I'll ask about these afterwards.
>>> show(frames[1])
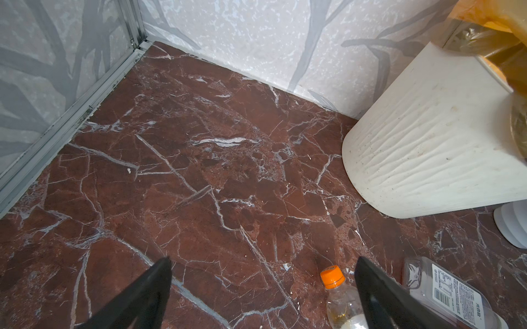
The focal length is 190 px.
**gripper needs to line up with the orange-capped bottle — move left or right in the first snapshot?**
right

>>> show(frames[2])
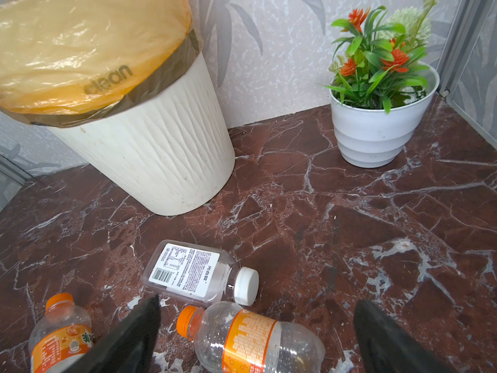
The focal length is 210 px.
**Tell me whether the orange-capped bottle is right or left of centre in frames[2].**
left

